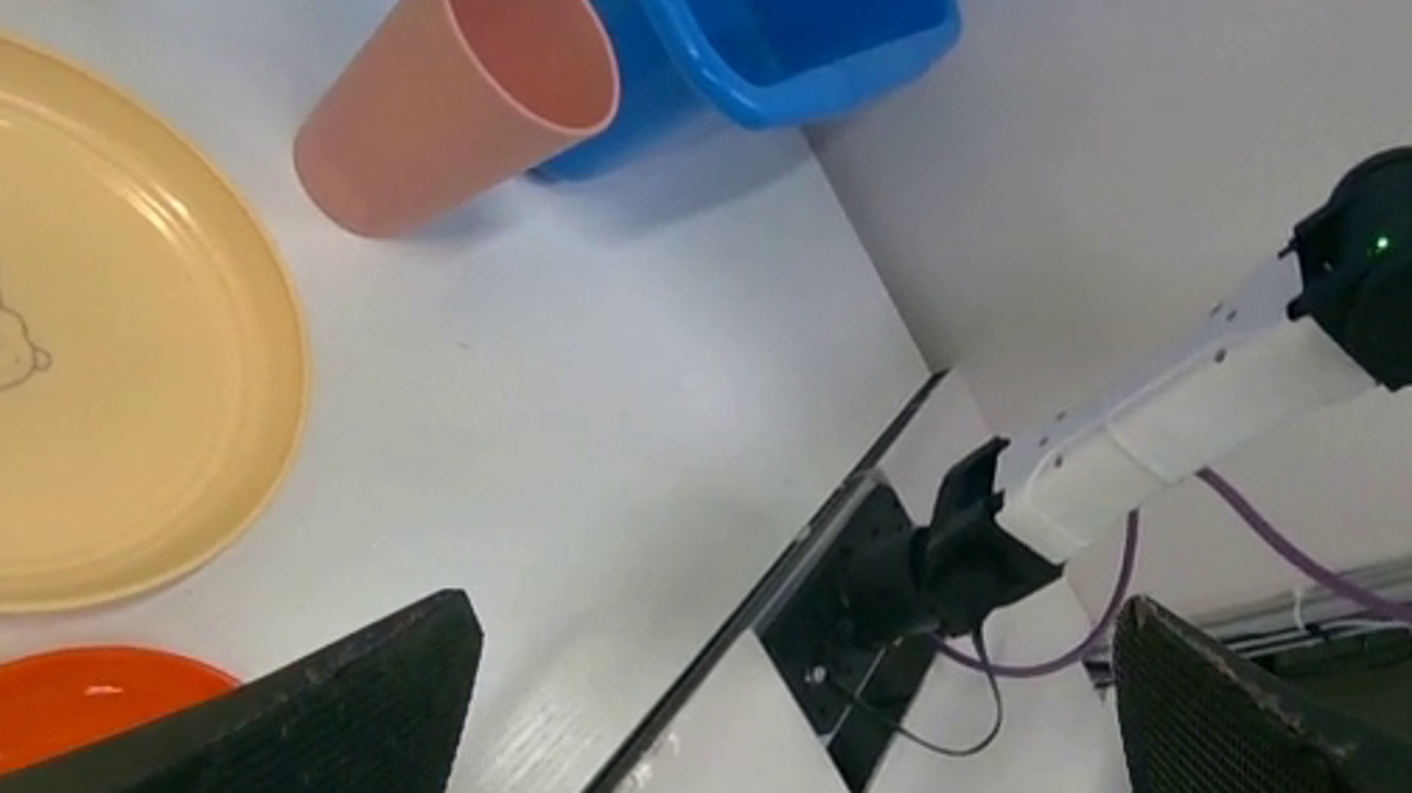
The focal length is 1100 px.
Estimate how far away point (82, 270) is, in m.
0.382
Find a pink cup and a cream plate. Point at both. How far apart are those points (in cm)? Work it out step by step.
Pink cup: at (424, 127), depth ≈ 42.5 cm
Cream plate: at (119, 320), depth ≈ 38.7 cm
Gap in the image plane ≈ 12.5 cm
Depth gap = 42.5 − 38.7 = 3.8 cm
Distance = √(gap in the image plane² + depth gap²) = √(12.5² + 3.8²) = 13.1 cm
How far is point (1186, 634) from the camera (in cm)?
12.3
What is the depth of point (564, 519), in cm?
53.3
